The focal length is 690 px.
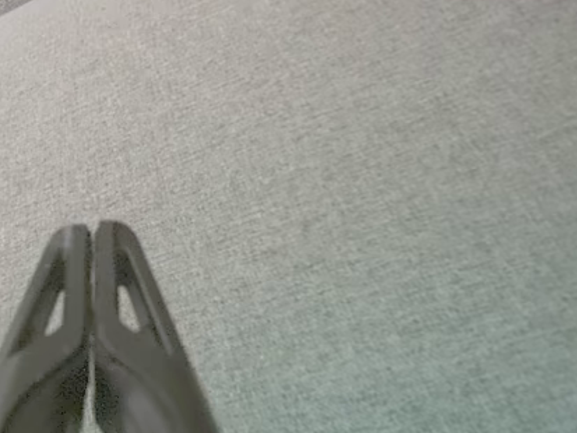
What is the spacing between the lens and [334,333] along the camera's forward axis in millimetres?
177

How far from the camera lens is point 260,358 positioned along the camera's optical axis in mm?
177

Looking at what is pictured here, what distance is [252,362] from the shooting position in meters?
0.18

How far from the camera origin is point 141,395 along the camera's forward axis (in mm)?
72

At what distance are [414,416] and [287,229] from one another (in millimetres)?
61

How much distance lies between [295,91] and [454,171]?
0.06 meters

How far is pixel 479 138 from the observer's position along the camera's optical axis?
0.21 meters

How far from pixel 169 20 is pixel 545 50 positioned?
151 millimetres

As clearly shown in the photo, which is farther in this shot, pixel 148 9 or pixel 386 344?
pixel 148 9

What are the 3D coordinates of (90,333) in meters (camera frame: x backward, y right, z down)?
(-0.079, -0.023, 0.014)

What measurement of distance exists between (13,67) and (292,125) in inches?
6.74

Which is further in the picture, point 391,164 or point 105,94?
point 105,94

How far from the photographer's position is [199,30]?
0.29m

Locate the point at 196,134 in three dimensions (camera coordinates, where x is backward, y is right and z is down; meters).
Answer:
(-0.237, -0.031, -0.028)

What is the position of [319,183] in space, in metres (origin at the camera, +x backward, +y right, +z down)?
(-0.209, 0.008, -0.010)

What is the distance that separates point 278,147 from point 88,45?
0.14 m

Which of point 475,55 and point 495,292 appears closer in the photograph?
point 495,292

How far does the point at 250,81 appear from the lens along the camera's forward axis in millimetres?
249

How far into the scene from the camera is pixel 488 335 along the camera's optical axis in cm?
17.1

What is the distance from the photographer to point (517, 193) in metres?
0.19

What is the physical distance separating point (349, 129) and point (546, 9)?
0.07 metres

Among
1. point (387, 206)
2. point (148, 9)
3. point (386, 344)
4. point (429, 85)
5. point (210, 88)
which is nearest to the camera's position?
point (386, 344)

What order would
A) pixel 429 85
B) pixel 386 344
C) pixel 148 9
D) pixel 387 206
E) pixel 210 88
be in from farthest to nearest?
1. pixel 148 9
2. pixel 210 88
3. pixel 429 85
4. pixel 387 206
5. pixel 386 344
